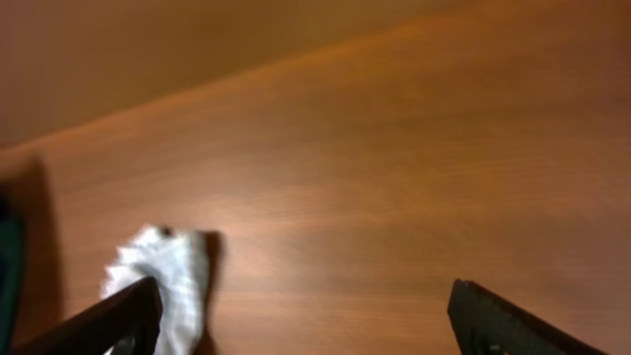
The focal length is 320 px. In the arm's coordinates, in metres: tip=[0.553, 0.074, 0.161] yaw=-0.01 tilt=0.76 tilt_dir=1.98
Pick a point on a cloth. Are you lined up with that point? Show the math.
Cloth: pixel (165, 256)
Where the gripper would land if lowered vertically: (392, 272)
Offset right in the image ≈ -0.220 m
Offset up in the image ≈ 0.011 m
Image right, in the arm's axes = (cos(yaw), sin(yaw)) = (cos(-0.01), sin(-0.01)) = (1.000, -0.010)
Image up, in the arm's axes = (-sin(yaw), cos(yaw)) = (0.010, 1.000)
Move = offset right × image right + offset up × image up = -0.220 × (1.000, -0.010) + 0.011 × (0.010, 1.000) = (-0.220, 0.013) m
New position = tip + move = (0.553, 0.074) + (-0.220, 0.013) = (0.333, 0.087) m
Distance to move = √((-0.220)² + 0.013²) = 0.220 m
Lined up (within 0.02 m)? 0.220 ≥ 0.02, so no
